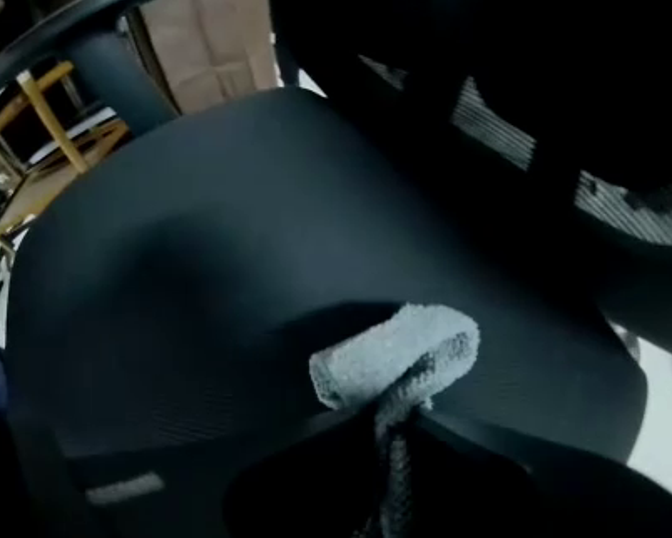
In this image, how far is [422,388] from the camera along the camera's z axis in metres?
0.10

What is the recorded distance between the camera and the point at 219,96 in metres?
0.66

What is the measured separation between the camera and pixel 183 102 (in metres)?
0.64

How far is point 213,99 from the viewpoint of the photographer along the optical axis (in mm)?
663
